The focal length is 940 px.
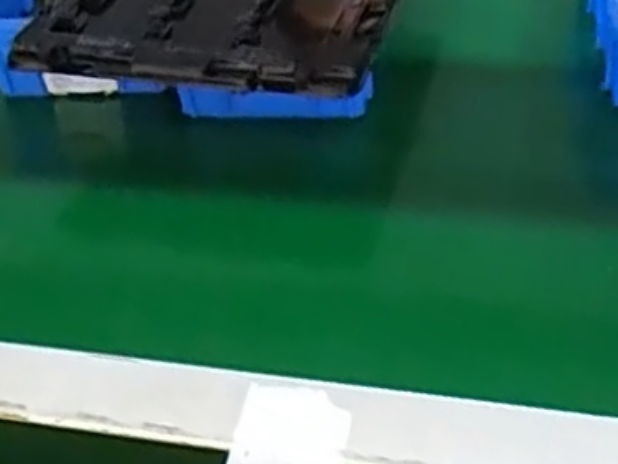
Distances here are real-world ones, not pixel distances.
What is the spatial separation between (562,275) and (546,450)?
0.234m

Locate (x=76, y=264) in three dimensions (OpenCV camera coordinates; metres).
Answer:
(-0.154, 0.020, 0.629)

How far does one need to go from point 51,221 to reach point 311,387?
26.4 cm

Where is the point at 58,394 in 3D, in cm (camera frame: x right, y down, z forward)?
(-12.3, 7.9, 47.1)

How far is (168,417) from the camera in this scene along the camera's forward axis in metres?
0.448

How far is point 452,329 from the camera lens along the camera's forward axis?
0.643 metres

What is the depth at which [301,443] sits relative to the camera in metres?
0.432

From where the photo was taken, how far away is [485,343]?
0.643 m

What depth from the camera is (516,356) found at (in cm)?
64.1

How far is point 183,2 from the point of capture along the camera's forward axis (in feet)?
2.039

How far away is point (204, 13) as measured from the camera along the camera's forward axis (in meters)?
0.628

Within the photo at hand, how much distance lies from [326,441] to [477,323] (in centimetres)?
23.9

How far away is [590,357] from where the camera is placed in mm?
631

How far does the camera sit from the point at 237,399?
0.451m

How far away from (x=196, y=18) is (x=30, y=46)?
111 millimetres

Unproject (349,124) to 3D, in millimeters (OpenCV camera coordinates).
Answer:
(28, -74, 637)
